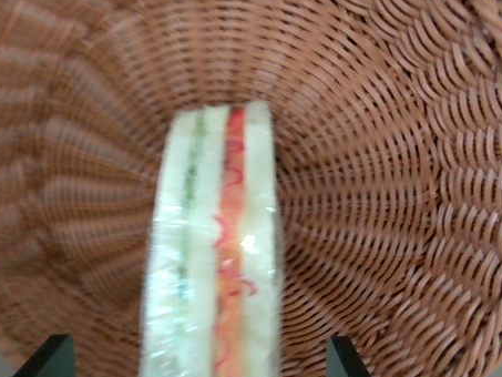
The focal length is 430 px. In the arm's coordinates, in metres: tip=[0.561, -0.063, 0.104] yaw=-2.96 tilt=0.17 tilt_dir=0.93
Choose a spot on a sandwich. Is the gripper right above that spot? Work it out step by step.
Sandwich: pixel (212, 311)
Going straight down, the gripper lands at: (203, 341)
Gap right in the picture ≈ 0.004 m
Gap up in the picture ≈ 0.015 m
Picture right, in the arm's axes = (cos(yaw), sin(yaw)) = (cos(-2.96), sin(-2.96)) = (-0.984, -0.181)
Picture up, in the arm's axes = (-sin(yaw), cos(yaw)) = (0.181, -0.984)
Move = gap right × picture right + gap up × picture up = 0.004 × (-0.984, -0.181) + 0.015 × (0.181, -0.984) = (-0.001, -0.015) m
Target = tip + move = (0.561, -0.063) + (-0.001, -0.015) = (0.560, -0.078) m
Distance to move = √((-0.001)² + (-0.015)²) = 0.015 m
Lined up (within 0.02 m)? 0.015 < 0.02, so yes
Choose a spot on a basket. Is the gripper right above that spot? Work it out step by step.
Basket: pixel (410, 154)
Going straight down, the gripper lands at: (203, 341)
Gap right in the picture ≈ 0.091 m
Gap up in the picture ≈ 0.059 m
Picture right, in the arm's axes = (cos(yaw), sin(yaw)) = (cos(-2.96), sin(-2.96)) = (-0.984, -0.181)
Picture up, in the arm's axes = (-sin(yaw), cos(yaw)) = (0.181, -0.984)
Move = gap right × picture right + gap up × picture up = 0.091 × (-0.984, -0.181) + 0.059 × (0.181, -0.984) = (-0.079, -0.075) m
Target = tip + move = (0.561, -0.063) + (-0.079, -0.075) = (0.482, -0.138) m
Distance to move = √((-0.079)² + (-0.075)²) = 0.109 m
Lined up (within 0.02 m)? 0.109 ≥ 0.02, so no
